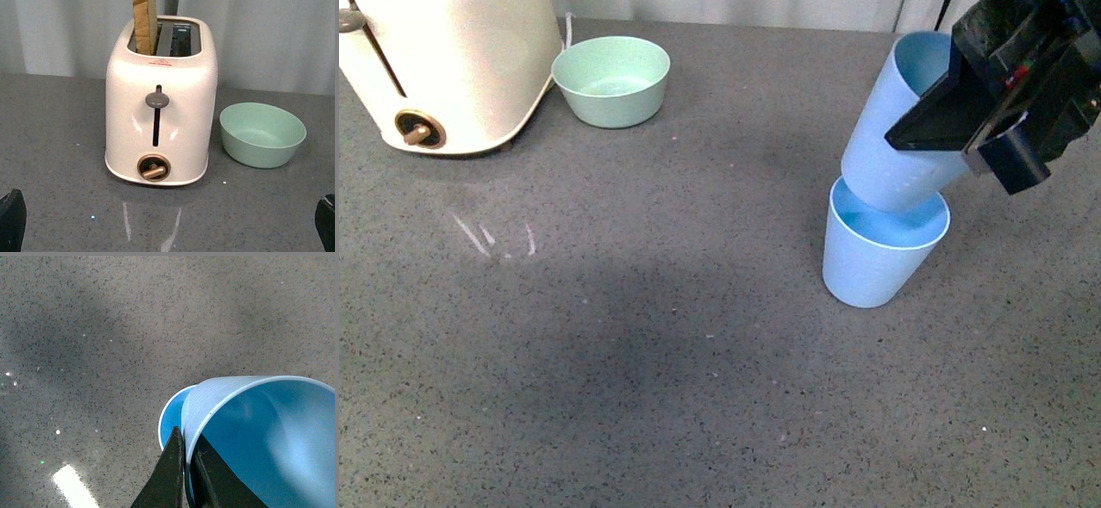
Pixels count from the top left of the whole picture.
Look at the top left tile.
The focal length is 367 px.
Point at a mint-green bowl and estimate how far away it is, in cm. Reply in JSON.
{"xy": [262, 135], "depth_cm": 57.3}
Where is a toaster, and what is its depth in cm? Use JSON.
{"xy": [161, 108], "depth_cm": 38.6}
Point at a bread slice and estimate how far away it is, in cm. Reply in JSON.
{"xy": [145, 11], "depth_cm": 41.5}
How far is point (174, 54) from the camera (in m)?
0.436
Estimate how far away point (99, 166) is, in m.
0.500
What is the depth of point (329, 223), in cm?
9.5
